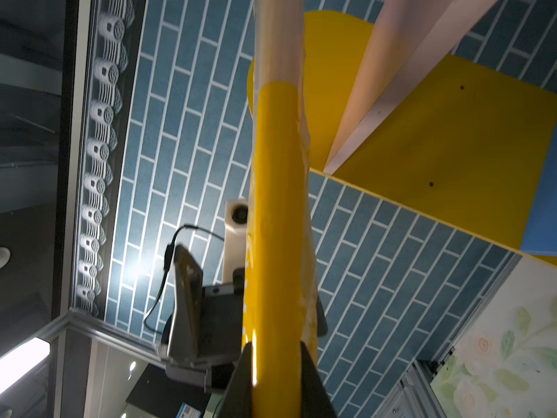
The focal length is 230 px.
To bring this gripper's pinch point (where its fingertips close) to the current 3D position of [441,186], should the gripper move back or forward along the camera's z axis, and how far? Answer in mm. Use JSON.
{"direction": "forward", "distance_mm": 219}

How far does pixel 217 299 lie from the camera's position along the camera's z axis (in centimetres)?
19.1

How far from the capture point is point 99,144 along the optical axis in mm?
534

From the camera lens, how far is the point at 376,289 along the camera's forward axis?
55.2 cm

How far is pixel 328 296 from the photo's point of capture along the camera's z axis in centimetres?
56.8

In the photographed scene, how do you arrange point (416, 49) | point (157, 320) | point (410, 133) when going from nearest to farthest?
point (416, 49) → point (410, 133) → point (157, 320)

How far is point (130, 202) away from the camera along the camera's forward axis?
0.561 m

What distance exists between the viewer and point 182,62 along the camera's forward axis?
477 millimetres

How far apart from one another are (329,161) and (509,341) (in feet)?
1.462

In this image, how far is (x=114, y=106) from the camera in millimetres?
511

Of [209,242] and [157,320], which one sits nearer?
[209,242]

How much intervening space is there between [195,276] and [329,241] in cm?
40.3

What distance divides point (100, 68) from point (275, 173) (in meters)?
0.628

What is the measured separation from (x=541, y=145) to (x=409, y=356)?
49.9cm

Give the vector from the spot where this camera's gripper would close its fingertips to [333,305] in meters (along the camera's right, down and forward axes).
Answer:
(0.137, 0.166, 0.480)

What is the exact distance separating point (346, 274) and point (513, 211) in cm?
31.1

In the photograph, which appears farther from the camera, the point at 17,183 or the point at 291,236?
the point at 17,183

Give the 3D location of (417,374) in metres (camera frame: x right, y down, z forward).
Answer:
(0.331, 0.371, 0.560)

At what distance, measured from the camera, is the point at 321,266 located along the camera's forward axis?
0.551m

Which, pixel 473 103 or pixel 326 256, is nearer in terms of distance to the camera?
pixel 473 103

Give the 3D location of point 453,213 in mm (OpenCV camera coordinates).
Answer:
(221, 6, 308)

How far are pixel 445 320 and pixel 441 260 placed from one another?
14.6 centimetres

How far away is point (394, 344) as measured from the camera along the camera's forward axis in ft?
1.907

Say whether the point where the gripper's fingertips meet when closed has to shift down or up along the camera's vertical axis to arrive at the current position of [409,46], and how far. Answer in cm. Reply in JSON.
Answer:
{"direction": "up", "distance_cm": 12.8}

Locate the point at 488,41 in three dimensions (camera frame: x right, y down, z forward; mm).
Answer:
(359, -269, 430)

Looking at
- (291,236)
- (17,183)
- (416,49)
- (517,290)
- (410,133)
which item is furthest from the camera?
(17,183)

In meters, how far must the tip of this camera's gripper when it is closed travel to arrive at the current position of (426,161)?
0.315
